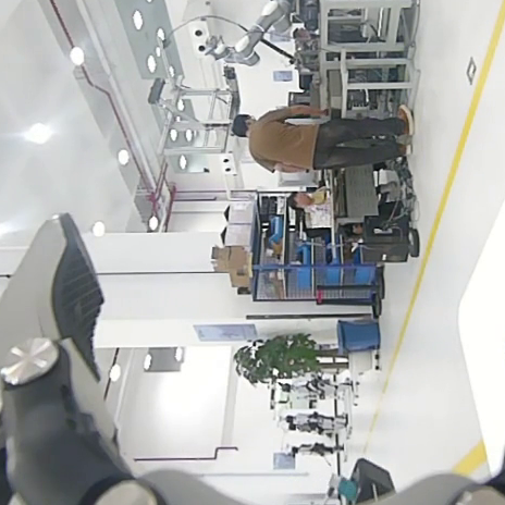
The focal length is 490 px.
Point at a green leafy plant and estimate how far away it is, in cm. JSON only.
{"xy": [281, 357], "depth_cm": 606.5}
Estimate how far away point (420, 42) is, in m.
3.948
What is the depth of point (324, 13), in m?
3.975
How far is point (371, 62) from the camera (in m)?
4.185
